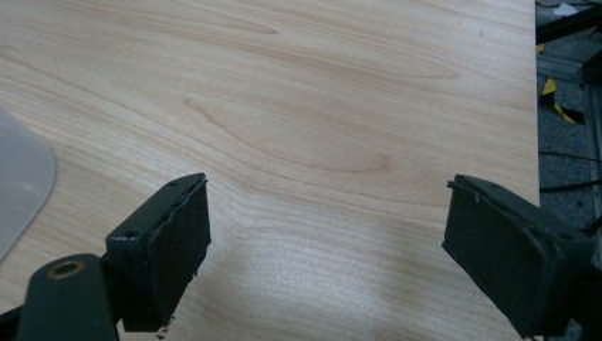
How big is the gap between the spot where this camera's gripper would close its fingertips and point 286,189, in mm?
20

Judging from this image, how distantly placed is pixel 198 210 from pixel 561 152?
1.044 metres

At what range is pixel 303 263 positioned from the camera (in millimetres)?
113

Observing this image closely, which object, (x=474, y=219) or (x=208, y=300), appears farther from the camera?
(x=208, y=300)

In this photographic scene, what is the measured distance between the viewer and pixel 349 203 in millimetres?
124

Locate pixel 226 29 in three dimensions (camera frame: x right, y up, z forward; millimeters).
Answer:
(-40, 77, 168)

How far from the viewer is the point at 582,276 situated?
6.1cm

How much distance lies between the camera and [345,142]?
0.137m

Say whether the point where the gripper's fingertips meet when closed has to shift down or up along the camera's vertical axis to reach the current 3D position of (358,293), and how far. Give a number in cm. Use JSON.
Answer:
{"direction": "down", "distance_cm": 3.7}

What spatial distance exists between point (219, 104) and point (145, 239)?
0.308 ft

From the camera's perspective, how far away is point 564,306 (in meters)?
0.063

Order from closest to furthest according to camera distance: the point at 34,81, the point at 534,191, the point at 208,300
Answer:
the point at 208,300
the point at 534,191
the point at 34,81

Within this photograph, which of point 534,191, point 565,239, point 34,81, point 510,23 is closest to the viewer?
point 565,239

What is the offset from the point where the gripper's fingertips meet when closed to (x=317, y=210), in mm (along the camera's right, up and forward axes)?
(-2, -10, 10)

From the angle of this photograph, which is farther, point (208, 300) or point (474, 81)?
point (474, 81)

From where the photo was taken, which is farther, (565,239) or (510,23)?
(510,23)

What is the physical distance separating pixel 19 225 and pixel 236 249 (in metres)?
0.083

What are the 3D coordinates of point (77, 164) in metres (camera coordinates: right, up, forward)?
(-0.095, 0.003, 0.130)

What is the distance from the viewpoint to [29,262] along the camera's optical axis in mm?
112

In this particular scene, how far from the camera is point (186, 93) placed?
0.148 meters

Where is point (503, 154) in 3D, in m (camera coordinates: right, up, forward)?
(0.090, 0.007, 0.136)

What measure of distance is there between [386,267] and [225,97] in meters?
0.103

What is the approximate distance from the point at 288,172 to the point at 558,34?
1105mm

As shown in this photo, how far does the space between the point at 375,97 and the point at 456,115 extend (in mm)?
39

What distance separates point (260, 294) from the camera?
10.8 centimetres

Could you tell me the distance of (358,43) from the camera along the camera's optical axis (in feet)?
0.539

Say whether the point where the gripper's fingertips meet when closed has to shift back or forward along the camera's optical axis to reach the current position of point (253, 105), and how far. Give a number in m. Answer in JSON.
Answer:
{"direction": "forward", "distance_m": 0.032}
